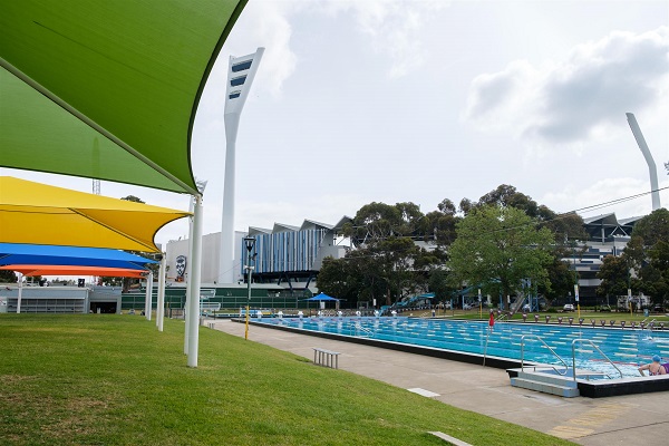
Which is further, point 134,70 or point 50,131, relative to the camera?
point 50,131

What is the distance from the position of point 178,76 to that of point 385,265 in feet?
180

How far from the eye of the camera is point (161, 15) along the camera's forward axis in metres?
3.27

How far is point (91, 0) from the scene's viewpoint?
10.3ft

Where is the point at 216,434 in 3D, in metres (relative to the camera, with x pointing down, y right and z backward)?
(1.96, -1.09, -4.59)

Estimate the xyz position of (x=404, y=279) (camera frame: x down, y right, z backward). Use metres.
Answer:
(6.57, 8.14, -57.81)

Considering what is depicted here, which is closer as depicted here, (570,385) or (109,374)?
(109,374)

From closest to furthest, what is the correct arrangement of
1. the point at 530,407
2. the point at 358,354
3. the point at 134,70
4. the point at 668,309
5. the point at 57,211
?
the point at 134,70, the point at 530,407, the point at 57,211, the point at 358,354, the point at 668,309

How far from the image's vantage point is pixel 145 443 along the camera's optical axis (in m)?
4.15

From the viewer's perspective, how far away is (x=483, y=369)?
44.9ft

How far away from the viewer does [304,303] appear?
61.9m

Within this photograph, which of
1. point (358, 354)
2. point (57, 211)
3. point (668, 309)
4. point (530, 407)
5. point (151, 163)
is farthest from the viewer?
point (668, 309)

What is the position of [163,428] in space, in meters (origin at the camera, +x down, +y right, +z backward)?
(1.90, -1.58, -4.57)

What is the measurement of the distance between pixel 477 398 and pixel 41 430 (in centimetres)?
775

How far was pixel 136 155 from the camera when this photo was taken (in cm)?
601

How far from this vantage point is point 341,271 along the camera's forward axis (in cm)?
6138

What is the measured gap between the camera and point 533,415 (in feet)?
26.6

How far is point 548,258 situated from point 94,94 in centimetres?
4638

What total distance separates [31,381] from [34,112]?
331 cm

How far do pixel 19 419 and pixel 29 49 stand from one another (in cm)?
326

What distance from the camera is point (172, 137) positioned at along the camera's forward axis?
5027 millimetres

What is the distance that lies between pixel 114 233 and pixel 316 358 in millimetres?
6874
